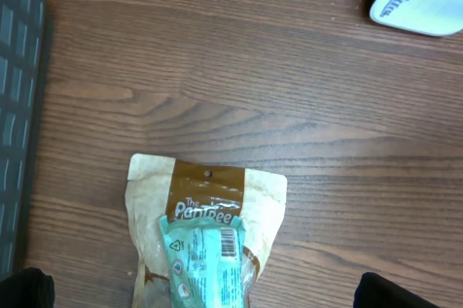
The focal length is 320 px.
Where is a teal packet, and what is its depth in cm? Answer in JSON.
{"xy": [202, 241], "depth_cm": 26.6}
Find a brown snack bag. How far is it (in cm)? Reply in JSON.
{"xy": [181, 189], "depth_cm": 29.3}
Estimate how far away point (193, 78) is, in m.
0.32
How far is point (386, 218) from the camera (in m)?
0.31
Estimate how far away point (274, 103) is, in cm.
31.6
